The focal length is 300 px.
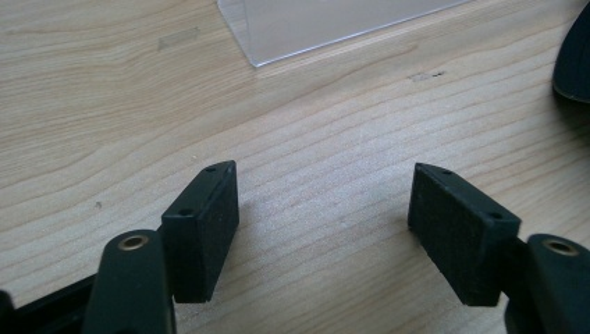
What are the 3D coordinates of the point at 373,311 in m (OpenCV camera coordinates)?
(0.031, 0.057, 0.119)

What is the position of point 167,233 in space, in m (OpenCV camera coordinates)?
(-0.029, 0.015, 0.070)

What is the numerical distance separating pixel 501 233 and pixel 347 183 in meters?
0.081

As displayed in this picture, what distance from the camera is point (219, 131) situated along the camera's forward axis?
15.4 centimetres

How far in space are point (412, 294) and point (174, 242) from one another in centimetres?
9.8

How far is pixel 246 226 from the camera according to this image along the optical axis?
0.133 m

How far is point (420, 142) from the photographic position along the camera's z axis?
0.156m

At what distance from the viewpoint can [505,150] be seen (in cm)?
15.2

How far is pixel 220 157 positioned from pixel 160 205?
34mm

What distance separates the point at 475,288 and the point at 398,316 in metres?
0.057

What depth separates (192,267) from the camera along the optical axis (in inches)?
2.83

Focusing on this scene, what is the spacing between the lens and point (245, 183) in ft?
0.467

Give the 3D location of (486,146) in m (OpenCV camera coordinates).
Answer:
(0.098, -0.010, 0.153)

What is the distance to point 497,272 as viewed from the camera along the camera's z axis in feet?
0.226

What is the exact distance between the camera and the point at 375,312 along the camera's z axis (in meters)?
0.119

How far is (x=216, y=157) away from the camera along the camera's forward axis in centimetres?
14.7
